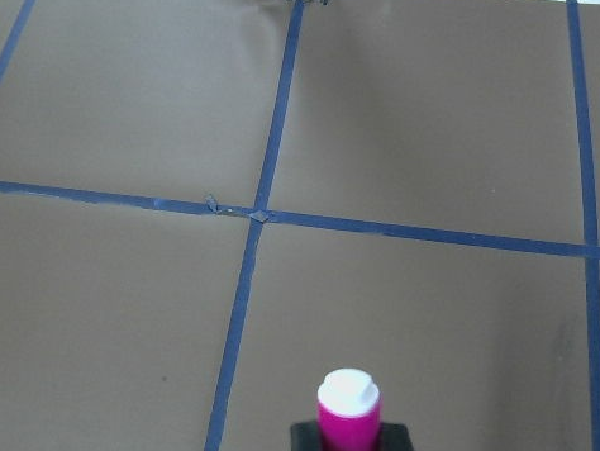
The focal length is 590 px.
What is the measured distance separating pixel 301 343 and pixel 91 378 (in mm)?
144

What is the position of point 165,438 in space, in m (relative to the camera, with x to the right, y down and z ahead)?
(-0.087, 0.138, 0.375)

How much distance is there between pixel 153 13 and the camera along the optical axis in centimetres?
53.2

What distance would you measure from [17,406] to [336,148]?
0.958 feet

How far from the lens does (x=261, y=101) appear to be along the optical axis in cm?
48.5

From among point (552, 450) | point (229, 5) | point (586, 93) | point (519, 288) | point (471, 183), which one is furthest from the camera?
point (229, 5)

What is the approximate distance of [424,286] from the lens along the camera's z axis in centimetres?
41.1

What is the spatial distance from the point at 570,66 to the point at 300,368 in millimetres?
334

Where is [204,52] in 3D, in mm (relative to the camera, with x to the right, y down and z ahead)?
(-82, -148, 510)

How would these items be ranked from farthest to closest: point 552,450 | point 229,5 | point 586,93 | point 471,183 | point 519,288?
point 229,5
point 586,93
point 471,183
point 519,288
point 552,450

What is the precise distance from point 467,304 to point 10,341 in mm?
319

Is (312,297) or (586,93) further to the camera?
(586,93)

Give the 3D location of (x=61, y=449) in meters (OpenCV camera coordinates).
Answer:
(-0.154, 0.144, 0.375)

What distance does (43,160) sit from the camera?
1.542 ft

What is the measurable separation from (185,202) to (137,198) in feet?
0.124

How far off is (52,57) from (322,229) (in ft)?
0.938

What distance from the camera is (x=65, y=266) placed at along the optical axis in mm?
430

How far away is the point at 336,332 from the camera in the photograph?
0.400 metres

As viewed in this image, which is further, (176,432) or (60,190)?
(60,190)

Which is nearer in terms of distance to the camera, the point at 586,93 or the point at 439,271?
the point at 439,271

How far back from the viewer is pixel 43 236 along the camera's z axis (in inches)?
17.38

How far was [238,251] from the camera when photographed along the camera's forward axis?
1.409 ft

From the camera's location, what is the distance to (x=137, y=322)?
0.410 m
